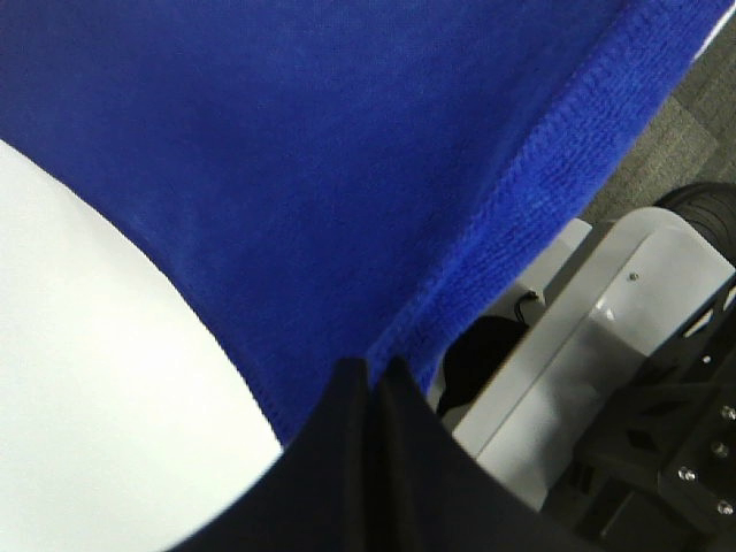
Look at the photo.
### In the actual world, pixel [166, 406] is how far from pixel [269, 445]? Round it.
Roughly 7 cm in a straight line.

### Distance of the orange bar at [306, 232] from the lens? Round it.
No orange bar in view, so I can't say.

